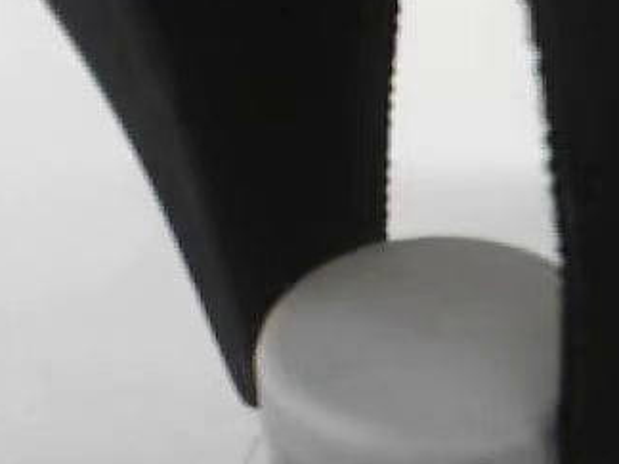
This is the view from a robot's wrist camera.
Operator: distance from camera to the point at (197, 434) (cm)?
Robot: 26.2
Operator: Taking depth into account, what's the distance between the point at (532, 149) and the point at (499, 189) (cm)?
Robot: 3.6
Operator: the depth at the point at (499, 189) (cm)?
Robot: 35.9
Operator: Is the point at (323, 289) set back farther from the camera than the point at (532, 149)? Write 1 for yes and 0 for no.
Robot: 0
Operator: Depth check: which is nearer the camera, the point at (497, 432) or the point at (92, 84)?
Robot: point at (497, 432)
